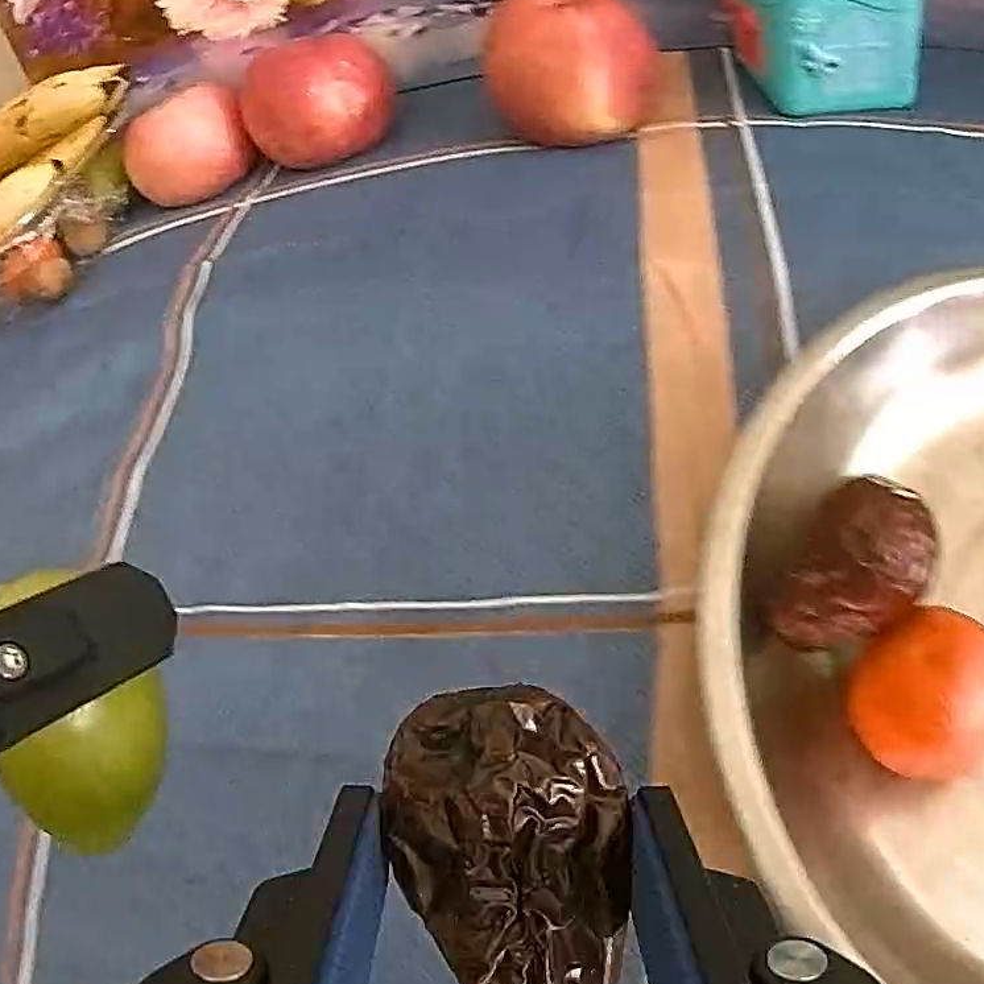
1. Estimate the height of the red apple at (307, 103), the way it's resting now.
0.056 m
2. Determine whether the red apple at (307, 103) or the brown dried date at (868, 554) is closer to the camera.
the brown dried date
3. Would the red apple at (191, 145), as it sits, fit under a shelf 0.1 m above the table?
yep
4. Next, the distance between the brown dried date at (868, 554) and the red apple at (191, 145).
0.370 m
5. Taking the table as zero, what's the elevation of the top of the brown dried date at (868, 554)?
0.041 m
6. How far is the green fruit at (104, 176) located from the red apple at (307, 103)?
0.136 m
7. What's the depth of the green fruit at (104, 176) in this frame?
0.363 m
